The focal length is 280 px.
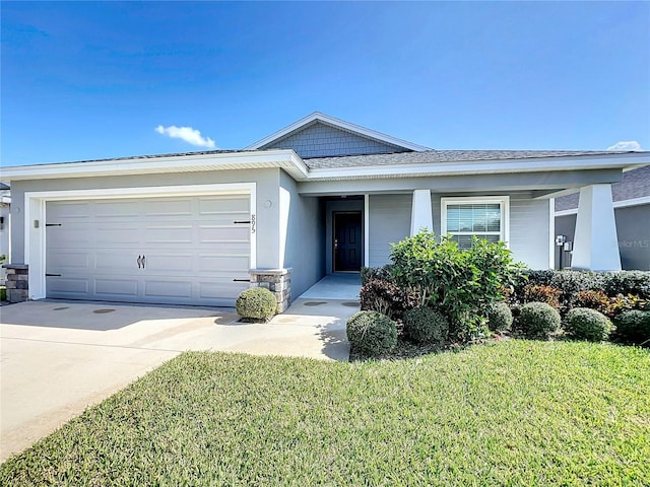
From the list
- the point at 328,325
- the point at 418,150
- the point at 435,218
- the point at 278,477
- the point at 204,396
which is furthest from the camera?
the point at 418,150

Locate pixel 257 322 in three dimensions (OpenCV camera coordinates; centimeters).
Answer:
(-136, 158, 571)

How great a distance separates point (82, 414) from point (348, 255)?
10.3m

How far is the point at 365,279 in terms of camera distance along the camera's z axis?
6.06 m

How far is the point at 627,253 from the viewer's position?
1138 centimetres

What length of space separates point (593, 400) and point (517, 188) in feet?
18.7

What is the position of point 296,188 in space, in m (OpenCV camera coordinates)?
(-0.78, -1.49, 7.66)

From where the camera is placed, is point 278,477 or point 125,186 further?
point 125,186

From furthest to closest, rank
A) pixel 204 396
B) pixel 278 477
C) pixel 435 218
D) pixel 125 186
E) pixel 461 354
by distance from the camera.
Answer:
pixel 435 218
pixel 125 186
pixel 461 354
pixel 204 396
pixel 278 477

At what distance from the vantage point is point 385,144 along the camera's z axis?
1158 cm

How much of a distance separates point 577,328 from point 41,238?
12.4 metres

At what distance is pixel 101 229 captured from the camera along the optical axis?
7.54m

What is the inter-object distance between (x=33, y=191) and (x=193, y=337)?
677cm

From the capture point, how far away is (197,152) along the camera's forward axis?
6590 mm

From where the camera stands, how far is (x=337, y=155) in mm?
12016

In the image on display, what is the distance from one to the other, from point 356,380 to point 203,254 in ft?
17.1

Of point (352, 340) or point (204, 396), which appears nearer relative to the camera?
point (204, 396)

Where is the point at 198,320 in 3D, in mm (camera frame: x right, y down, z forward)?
(-2610, 1583, 5855)

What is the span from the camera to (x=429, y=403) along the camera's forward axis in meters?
2.77

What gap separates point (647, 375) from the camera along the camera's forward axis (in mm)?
3377

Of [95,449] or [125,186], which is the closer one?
[95,449]

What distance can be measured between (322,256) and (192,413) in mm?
8746

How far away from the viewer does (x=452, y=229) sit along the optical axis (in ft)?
29.6
